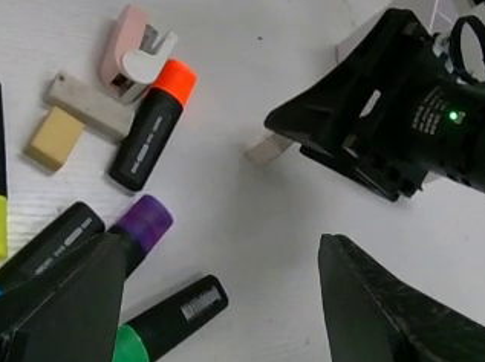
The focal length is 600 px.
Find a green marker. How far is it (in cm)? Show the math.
Position in the image: (166, 324)
Edge pixels: (147, 310), (172, 347)
Size in pixels = √((172 - 147)² + (347 - 310)²) = 45 px
Physical size ≈ 2.6 cm
Distance from the camera = focal length × physical size / size in pixels = 600 × 2.6 / 45 = 34.7 cm
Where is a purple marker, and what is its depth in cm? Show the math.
Position in the image: (144, 223)
Edge pixels: (122, 217), (152, 247)
Size in pixels = √((152 - 122)² + (247 - 217)²) = 42 px
Physical size ≈ 2.5 cm
Distance from the camera = focal length × physical size / size in pixels = 600 × 2.5 / 42 = 35.7 cm
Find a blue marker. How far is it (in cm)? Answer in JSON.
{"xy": [77, 225], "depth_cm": 33.2}
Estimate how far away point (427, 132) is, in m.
0.35
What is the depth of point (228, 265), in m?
0.41
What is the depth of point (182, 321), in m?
0.35
